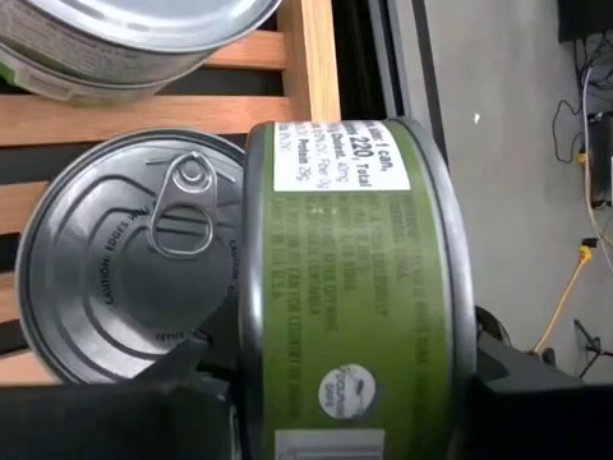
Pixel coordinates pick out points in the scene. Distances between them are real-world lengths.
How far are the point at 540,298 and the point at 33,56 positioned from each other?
242.0 centimetres

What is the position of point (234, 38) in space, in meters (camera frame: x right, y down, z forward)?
(-0.017, -0.043, 0.093)

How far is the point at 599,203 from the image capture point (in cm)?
245.0

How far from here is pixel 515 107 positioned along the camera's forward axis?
1.937 m

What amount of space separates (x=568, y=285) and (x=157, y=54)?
2.685 meters

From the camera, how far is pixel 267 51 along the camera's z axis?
176 mm

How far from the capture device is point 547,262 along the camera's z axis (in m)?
2.170

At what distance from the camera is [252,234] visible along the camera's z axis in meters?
0.072

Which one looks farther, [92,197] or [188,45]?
[92,197]

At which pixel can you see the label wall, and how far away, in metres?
(349,179), 0.079 metres

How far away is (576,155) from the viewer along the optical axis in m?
2.324

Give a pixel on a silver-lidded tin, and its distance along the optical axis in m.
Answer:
[125,276], 0.114 m

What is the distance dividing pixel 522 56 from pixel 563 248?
1.008 meters

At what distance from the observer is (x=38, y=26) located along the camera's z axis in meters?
0.077

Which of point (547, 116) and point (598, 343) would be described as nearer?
point (547, 116)

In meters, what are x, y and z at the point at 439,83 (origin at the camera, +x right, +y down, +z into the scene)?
(0.502, -0.553, 1.606)

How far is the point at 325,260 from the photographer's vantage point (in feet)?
0.227

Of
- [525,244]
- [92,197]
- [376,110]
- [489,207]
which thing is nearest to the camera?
[92,197]

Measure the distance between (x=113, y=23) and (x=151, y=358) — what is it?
88mm

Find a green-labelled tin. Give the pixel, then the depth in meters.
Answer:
(349,294), 0.067 meters
